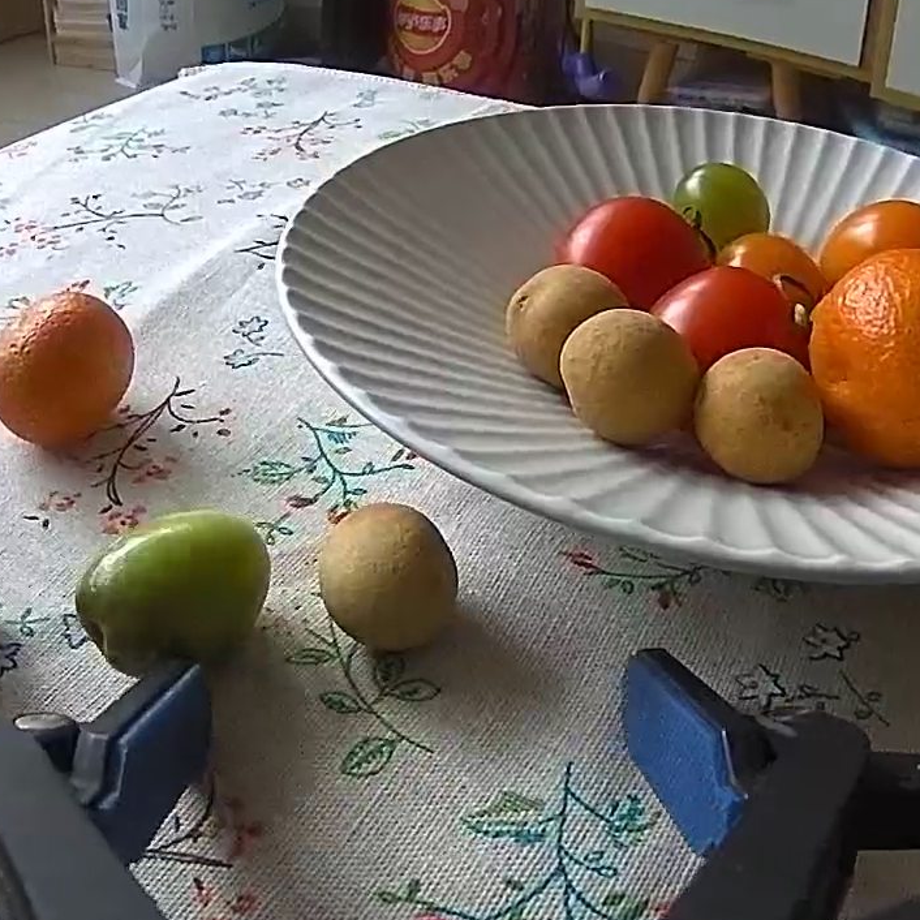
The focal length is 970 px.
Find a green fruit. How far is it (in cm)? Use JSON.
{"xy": [184, 584], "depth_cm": 15.0}
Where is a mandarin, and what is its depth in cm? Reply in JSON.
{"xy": [908, 343], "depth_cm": 15.9}
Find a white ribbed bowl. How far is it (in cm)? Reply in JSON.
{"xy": [402, 259], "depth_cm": 22.8}
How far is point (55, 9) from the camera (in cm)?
166.6
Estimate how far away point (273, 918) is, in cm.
12.9
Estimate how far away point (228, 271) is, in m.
0.282
